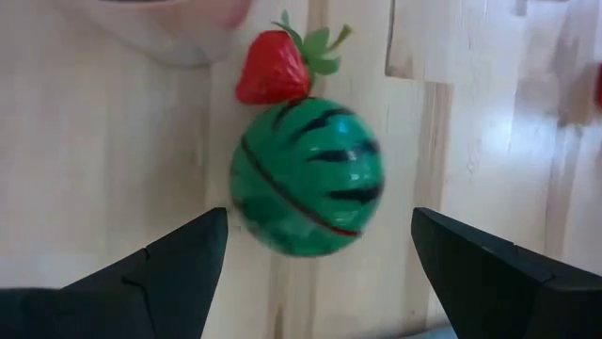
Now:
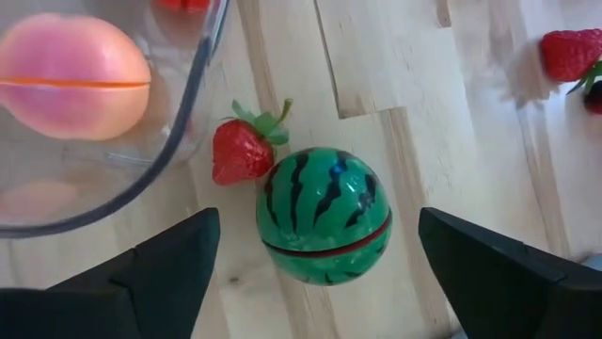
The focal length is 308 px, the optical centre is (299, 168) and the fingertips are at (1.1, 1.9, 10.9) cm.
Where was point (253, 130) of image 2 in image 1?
[300, 48]
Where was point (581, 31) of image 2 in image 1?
out of view
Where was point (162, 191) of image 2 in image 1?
[174, 87]
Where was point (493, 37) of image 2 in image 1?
[561, 43]
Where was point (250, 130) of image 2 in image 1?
[298, 46]
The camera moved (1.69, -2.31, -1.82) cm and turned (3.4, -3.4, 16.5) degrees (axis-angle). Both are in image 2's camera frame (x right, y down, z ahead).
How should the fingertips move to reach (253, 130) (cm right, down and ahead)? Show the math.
Match in image 1: (300, 48)
Lens distortion: small
With the camera's turn undone = (300, 48) rotated by (-3.4, 3.4, -16.5) degrees = (287, 70)
Disparity in y = 70 - 130 = -60 px
Pixels from centre = 70 - 168 = -98 px
Depth = (focal length * move down - pixels from centre * move ahead) / disparity = (308 * (-2.31) - (-98) * (-1.82)) / (-60) = (-711.48 - 178.36) / (-60) = -889.84 / (-60) = 14.8 cm
Right of the camera = (x - centre x) * depth / focal length = (253 - 299) * 14.8 / 308 = -2.2 cm
Down from the camera = (y - centre y) * depth / focal length = (130 - 168) * 14.8 / 308 = -1.8 cm
From the fingertips = (right, down, depth) - fingertips = (-2.2, -1.8, 14.8) - (1.1, 1.9, 10.9) = (-3.3, -3.7, 3.9) cm
Between the fingers? no
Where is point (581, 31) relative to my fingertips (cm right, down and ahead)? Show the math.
Match in image 1: out of view, so can't triangulate
Estimated depth: about 19.2 cm
Right of the camera: about 17.8 cm
Down from the camera: about -8.6 cm
From the fingertips = (right, down, depth) - fingertips = (17.8, -8.6, 19.2) - (1.1, 1.9, 10.9) = (16.7, -10.5, 8.3) cm
Between the fingers? no
